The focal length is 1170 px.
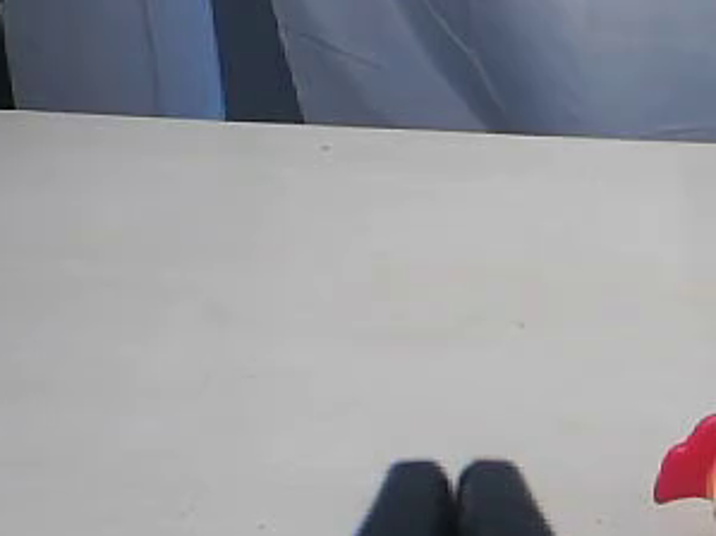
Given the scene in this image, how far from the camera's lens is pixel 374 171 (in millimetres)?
665

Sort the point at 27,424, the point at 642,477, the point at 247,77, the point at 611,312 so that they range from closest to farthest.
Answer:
the point at 642,477 < the point at 27,424 < the point at 611,312 < the point at 247,77

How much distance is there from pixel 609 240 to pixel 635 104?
1.014 feet

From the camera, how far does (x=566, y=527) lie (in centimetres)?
40.6

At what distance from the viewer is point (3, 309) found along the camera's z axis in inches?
21.79

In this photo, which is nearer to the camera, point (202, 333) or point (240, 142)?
point (202, 333)

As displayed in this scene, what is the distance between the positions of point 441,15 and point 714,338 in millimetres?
488

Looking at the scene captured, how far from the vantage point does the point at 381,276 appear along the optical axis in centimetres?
56.1

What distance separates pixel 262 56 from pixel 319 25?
0.08 meters

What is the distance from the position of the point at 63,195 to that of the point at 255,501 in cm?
28.8

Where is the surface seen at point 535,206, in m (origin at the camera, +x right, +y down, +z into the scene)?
(0.093, -0.032, 0.614)

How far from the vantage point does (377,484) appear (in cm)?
43.0

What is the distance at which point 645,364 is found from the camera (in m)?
0.48

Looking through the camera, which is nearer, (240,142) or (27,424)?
(27,424)

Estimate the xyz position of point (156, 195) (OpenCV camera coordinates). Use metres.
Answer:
(-0.109, -0.040, 0.651)

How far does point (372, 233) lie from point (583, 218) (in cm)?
10.9

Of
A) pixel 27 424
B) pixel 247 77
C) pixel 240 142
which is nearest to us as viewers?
pixel 27 424

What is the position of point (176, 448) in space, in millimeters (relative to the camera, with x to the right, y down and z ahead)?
(-68, 68, 457)

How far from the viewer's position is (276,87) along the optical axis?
3.469 ft

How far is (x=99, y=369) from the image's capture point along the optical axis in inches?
19.94

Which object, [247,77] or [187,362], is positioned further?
[247,77]

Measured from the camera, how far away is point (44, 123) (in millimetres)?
747

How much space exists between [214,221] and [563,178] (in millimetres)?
191
